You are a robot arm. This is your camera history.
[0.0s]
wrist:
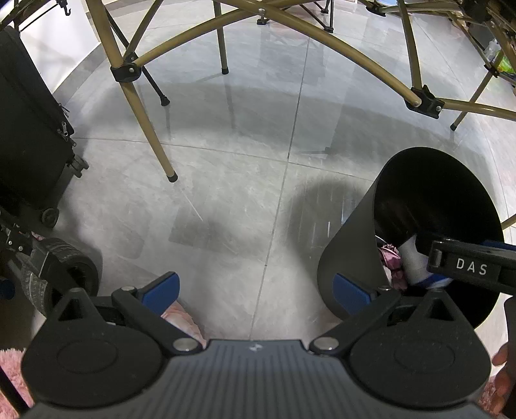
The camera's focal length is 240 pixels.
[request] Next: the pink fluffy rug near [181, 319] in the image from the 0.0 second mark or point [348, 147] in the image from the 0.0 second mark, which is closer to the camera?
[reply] pink fluffy rug near [181, 319] in the image from the 0.0 second mark
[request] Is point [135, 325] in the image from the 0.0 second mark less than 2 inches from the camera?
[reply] No.
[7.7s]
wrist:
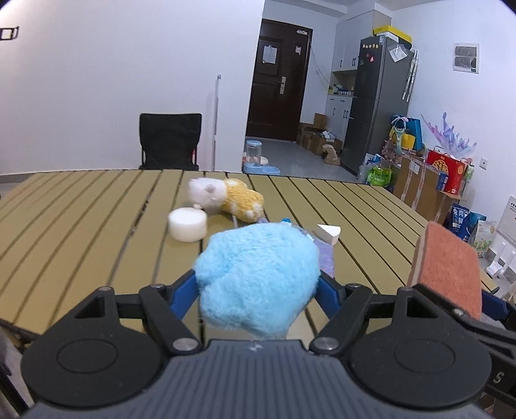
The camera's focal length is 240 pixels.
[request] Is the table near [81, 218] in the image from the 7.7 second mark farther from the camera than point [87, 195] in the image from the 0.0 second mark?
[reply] No.
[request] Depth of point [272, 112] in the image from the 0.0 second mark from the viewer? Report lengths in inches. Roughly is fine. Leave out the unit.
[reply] 24
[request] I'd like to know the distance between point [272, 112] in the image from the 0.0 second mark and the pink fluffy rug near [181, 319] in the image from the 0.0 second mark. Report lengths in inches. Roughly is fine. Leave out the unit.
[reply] 22
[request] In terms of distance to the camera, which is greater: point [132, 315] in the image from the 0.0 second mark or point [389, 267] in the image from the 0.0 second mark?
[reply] point [389, 267] in the image from the 0.0 second mark
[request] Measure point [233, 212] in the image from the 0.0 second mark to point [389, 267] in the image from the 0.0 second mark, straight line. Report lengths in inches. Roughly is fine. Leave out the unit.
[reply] 13
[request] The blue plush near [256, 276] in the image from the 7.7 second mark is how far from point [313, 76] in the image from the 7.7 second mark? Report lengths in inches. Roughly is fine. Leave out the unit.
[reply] 176
